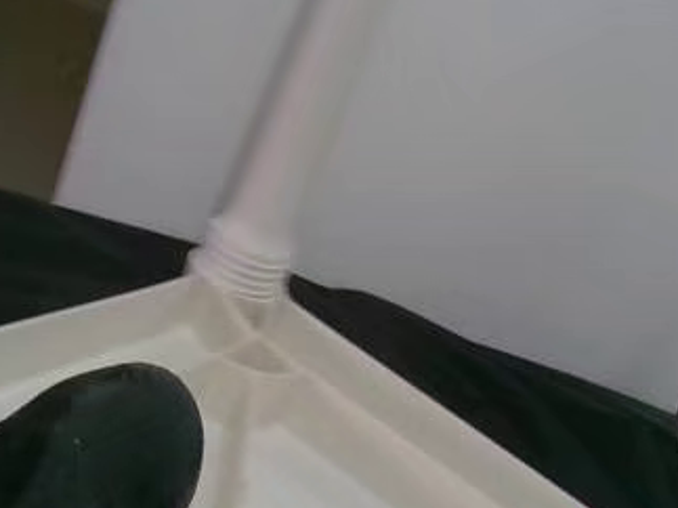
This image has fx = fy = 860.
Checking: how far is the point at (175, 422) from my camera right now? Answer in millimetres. Roughly 90 millimetres from the viewpoint.
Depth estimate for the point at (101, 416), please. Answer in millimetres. Estimated at 77 millimetres.
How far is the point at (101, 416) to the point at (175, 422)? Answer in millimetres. Roughly 14 millimetres in a straight line.
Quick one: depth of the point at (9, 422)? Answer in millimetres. Approximately 77 millimetres.
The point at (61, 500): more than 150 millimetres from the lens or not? No.
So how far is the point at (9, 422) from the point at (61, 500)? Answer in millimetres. I'd say 13 millimetres.
